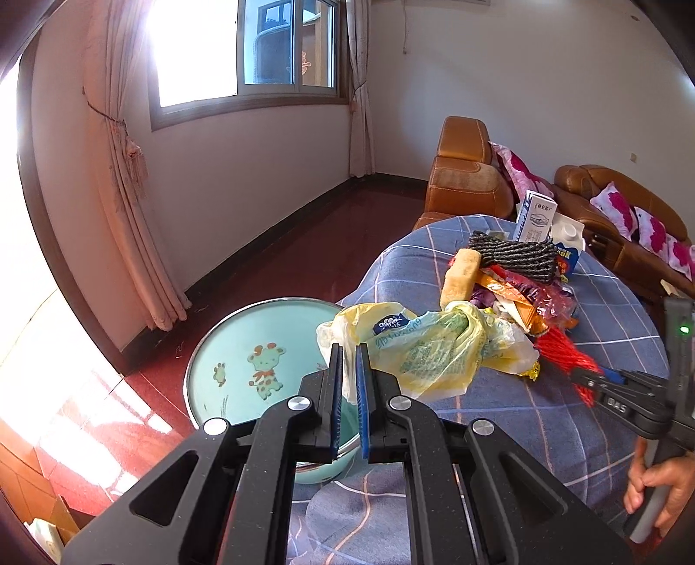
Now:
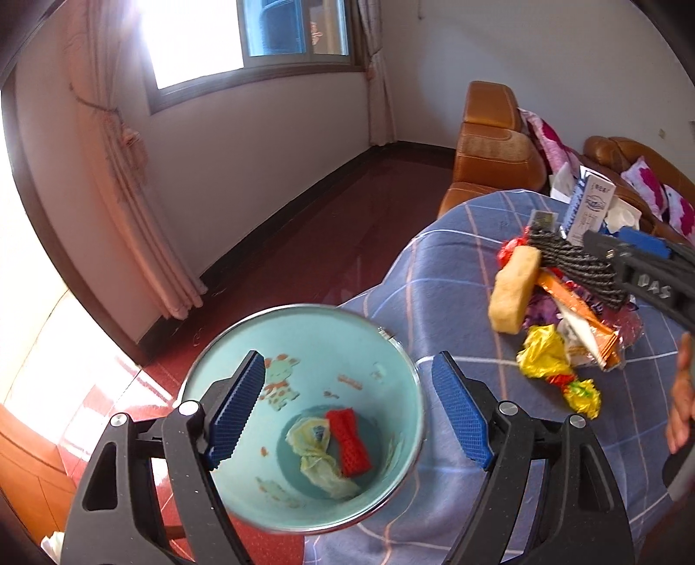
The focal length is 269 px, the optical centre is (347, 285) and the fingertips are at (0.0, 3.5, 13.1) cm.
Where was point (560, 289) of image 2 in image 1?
[498, 283]
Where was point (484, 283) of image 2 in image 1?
[437, 284]
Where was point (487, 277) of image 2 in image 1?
[440, 279]
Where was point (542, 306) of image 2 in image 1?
[483, 297]
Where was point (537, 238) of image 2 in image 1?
[478, 239]
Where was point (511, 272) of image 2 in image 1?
[458, 271]
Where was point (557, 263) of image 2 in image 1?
[495, 261]
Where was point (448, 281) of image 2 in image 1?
[407, 282]
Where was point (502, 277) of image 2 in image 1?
[450, 275]
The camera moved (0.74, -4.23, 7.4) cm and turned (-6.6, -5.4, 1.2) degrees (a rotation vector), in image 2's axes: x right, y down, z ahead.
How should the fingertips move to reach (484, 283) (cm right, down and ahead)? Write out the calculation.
In image 1: (437, 284)
Lens distortion: small
With the camera's turn undone = (437, 284) rotated by (6.6, 5.4, -1.2) degrees = (467, 250)
Disparity in y = 250 - 283 = -33 px
Pixels from centre = 250 - 285 = -35 px
Depth = (focal length × move down - pixels from centre × move ahead) / disparity = (269 × (-4.23) - (-35) × 7.4) / (-33) = (-1137.87 - (-259)) / (-33) = -878.87 / (-33) = 26.6 cm
Right of the camera ≈ 14.8 cm
Down from the camera ≈ -0.3 cm
Offset = (right, down, depth) - fingertips = (14.8, -0.3, 26.6) - (0.0, 3.5, 13.1) = (14.8, -3.8, 13.5) cm
Between the fingers? no
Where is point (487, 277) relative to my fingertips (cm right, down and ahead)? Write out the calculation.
In image 1: (440, 279)
Lens distortion: significant, but it mostly cancels in the depth
With the camera's turn undone = (440, 279) rotated by (6.6, 5.4, -1.2) degrees = (470, 245)
Disparity in y = 245 - 277 = -32 px
Pixels from centre = 245 - 285 = -40 px
Depth = (focal length × move down - pixels from centre × move ahead) / disparity = (269 × (-4.23) - (-40) × 7.4) / (-32) = (-1137.87 - (-296)) / (-32) = -841.87 / (-32) = 26.3 cm
Right of the camera ≈ 15.0 cm
Down from the camera ≈ -0.8 cm
Offset = (right, down, depth) - fingertips = (15.0, -0.8, 26.3) - (0.0, 3.5, 13.1) = (15.0, -4.3, 13.2) cm
Between the fingers? no
